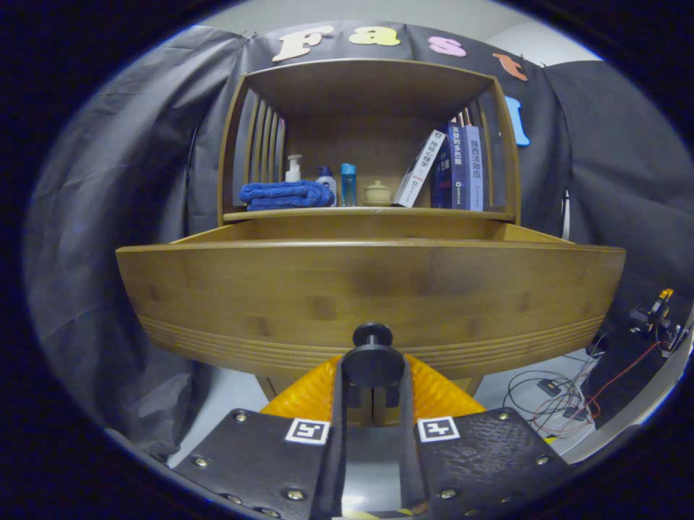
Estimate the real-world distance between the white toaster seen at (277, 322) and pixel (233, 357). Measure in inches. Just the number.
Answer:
Not in this picture.
Locate the wooden drawer and estimate the distance from the camera (inches).
Answer:
(370, 296), 5.9 inches
For this image, determine the depth of pixel (316, 221). Measure in inches. Just the number.
Answer:
15.5
Locate a folded blue towel with one point.
Answer:
(285, 195)
At which pixel can you see a small blue bottle, and how far away, in inches?
Answer:
(348, 184), 24.1 inches
